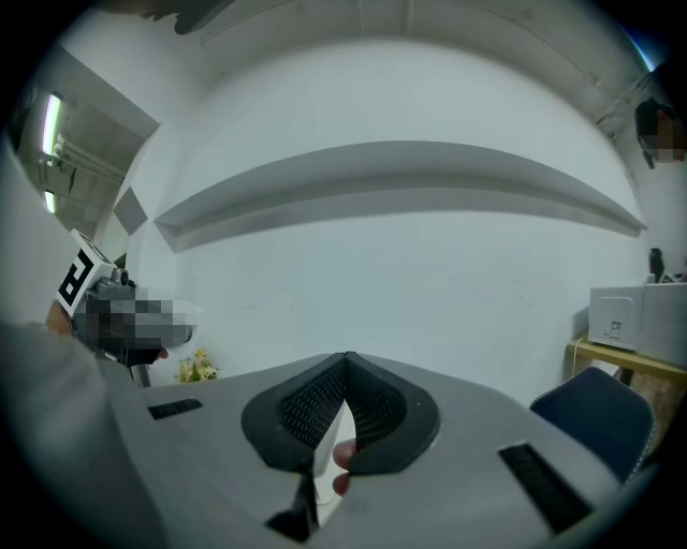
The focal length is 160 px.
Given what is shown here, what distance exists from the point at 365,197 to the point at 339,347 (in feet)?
1.658

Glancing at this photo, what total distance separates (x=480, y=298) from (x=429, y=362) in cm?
26.9

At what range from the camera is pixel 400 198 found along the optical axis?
1.659 ft

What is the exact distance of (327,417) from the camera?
3.04 inches

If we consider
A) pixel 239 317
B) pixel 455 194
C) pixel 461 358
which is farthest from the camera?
pixel 239 317

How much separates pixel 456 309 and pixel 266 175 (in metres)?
0.755

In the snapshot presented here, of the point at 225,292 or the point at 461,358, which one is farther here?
the point at 225,292

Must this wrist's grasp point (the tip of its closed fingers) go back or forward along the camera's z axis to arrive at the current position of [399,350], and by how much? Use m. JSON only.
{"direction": "forward", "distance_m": 0.359}

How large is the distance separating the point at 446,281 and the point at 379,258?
0.225 meters

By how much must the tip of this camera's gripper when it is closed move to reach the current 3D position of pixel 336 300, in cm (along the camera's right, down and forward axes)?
(-1.9, 3.0, 39.8)

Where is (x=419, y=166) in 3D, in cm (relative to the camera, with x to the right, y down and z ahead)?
(25.1, -36.4, 46.1)

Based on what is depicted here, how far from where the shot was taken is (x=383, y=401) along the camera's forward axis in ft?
0.211

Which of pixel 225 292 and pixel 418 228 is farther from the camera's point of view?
pixel 225 292

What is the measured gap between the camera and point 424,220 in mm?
489

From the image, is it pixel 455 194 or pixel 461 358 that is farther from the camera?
pixel 455 194

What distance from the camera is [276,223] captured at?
1.833ft

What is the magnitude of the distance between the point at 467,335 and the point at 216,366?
990 millimetres

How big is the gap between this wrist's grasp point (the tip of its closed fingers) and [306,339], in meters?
0.448

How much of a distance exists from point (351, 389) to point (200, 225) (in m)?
0.944

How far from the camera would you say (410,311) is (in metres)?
0.472

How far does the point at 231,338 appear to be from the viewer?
545mm

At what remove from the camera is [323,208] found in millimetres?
538

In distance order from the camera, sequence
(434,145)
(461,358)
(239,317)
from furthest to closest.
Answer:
1. (239,317)
2. (461,358)
3. (434,145)

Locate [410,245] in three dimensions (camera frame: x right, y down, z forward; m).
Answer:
(0.209, -0.093, 0.489)

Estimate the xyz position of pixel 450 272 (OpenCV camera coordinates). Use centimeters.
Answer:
(33.6, -0.5, 46.4)

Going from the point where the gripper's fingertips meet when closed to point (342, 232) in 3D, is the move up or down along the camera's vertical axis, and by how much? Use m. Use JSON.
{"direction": "up", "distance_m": 0.192}

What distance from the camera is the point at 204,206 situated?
546 millimetres
